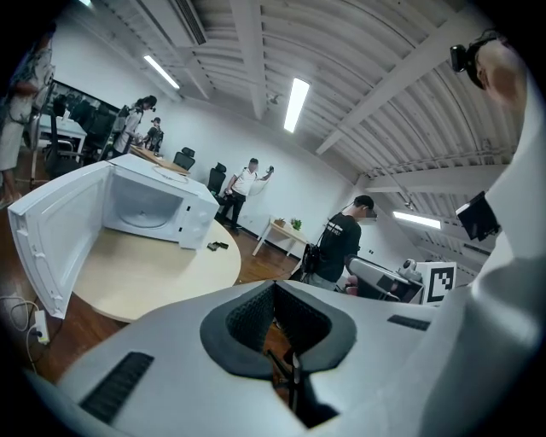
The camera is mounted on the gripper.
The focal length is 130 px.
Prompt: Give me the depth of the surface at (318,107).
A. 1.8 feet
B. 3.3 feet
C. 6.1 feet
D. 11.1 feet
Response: C

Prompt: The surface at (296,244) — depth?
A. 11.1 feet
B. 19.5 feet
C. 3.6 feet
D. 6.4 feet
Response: A

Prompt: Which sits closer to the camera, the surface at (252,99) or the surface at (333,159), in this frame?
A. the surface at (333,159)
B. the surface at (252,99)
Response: B

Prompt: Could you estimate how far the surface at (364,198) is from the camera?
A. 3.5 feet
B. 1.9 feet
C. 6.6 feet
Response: A

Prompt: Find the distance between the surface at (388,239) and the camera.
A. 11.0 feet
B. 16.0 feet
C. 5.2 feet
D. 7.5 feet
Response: A

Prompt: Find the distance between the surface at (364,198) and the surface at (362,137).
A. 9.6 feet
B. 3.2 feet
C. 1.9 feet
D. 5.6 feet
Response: D

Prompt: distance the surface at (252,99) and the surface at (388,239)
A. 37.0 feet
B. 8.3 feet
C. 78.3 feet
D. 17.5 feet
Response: D

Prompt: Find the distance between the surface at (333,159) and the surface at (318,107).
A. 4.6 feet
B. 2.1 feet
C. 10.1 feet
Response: A

